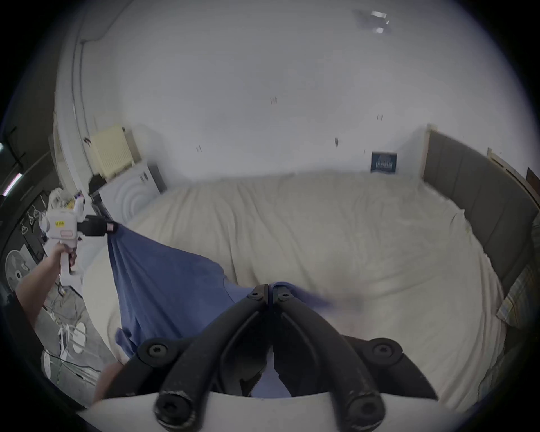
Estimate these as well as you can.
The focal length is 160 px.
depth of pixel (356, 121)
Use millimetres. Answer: 720 millimetres
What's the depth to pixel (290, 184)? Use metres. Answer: 0.840 metres
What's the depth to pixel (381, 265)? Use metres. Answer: 0.354 metres
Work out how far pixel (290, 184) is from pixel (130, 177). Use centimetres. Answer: 131.8 centimetres
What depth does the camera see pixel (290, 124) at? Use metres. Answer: 0.841 metres
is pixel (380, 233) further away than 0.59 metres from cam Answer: No
